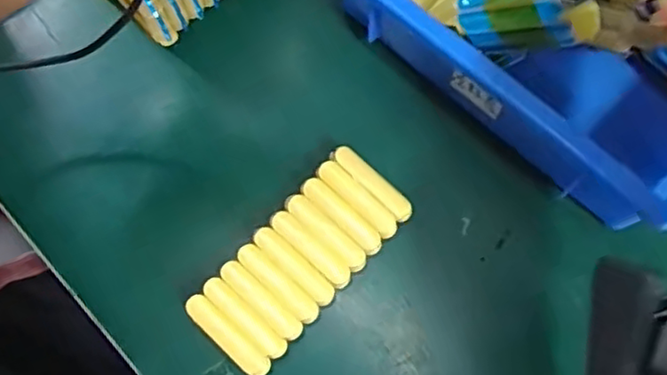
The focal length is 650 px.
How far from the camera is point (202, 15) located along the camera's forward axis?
50.7 cm

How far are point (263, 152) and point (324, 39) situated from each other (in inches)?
3.96

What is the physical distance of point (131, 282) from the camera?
0.441m

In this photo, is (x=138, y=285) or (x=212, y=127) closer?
(x=138, y=285)

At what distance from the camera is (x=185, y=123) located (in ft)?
1.614

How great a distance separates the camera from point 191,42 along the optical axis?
506 millimetres

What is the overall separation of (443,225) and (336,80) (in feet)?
0.448

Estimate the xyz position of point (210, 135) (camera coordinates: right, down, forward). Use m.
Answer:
(-0.092, -0.039, 0.490)

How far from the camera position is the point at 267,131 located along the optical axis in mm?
489

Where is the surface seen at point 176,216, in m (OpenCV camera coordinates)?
(-0.113, 0.021, 0.466)

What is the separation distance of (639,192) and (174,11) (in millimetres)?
334

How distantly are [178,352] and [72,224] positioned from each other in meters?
0.118

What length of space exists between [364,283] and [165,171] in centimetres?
16.7

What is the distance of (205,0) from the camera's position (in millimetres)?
494

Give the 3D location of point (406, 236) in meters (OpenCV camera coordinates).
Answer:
(0.050, 0.034, 0.453)

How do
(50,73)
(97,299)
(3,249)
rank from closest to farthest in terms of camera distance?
(97,299) < (50,73) < (3,249)

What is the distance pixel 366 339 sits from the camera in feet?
1.443

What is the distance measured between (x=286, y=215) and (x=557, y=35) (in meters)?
0.200

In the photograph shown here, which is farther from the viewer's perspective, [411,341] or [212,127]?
[212,127]

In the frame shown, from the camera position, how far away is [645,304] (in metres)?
0.296

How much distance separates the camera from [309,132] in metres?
0.484

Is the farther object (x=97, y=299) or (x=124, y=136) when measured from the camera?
(x=124, y=136)

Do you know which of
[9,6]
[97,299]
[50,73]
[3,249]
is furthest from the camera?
[3,249]
